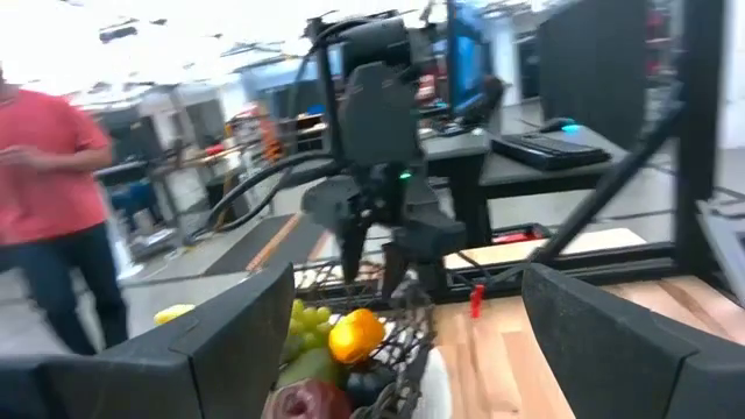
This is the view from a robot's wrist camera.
Before grasping the red fruit, what lateral and vertical alignment move is needed?
A. left: 2.7 in, down: 7.7 in
B. left: 2.7 in, up: 7.7 in
C. right: 2.7 in, up: 7.7 in
D. right: 2.7 in, down: 7.7 in
A
How far would the fingers have to move in a straight line to touch the basket at (402, 353)?
A. 13.7 in
B. 21.8 in
A
